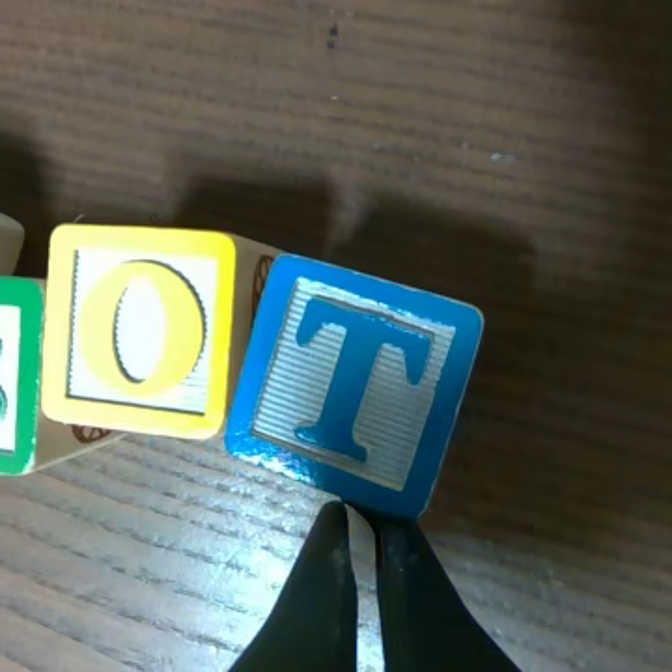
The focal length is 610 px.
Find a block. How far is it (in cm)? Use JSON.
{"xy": [364, 344], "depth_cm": 8.5}
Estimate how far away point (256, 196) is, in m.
0.115
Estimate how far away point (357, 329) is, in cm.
8.5
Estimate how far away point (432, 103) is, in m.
0.109
